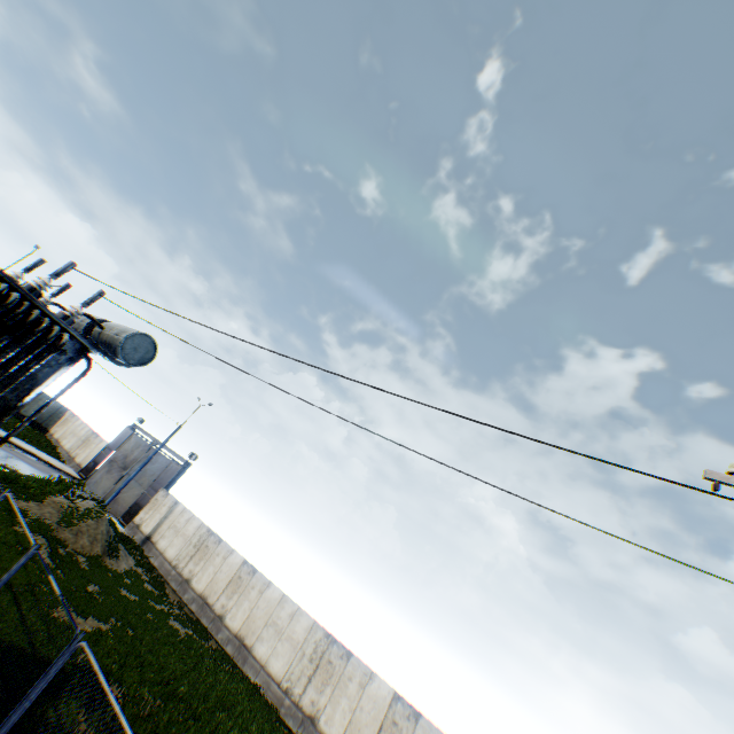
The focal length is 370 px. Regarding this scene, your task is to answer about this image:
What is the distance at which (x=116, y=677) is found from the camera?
1128 cm

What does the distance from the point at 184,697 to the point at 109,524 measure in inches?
478

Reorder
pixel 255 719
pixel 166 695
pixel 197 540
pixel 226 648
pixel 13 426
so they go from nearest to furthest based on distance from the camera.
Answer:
pixel 166 695
pixel 255 719
pixel 226 648
pixel 197 540
pixel 13 426

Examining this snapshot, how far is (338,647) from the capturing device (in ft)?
57.2

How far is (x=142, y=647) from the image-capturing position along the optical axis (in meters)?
13.6

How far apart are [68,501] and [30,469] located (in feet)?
30.3

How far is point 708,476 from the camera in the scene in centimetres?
428

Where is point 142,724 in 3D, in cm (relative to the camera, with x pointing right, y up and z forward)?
(-609, -970, 997)

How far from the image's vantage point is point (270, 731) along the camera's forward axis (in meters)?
14.5

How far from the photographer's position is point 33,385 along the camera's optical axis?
7.25m

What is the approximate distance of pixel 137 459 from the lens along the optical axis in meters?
32.4

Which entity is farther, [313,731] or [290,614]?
[290,614]

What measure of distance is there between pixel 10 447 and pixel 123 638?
74.7ft

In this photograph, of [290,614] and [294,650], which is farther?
[290,614]

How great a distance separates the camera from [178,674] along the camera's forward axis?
13.5m

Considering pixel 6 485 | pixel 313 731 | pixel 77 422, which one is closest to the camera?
pixel 313 731

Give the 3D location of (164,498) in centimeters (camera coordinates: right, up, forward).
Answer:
(-1534, -995, 2781)

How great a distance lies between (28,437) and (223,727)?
33.4 meters

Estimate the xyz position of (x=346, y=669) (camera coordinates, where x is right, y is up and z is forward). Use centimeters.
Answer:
(-92, -1379, 1675)

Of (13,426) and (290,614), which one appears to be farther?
(13,426)

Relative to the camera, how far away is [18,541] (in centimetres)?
1419

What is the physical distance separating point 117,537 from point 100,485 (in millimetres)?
13935

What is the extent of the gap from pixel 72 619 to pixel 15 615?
17.6ft
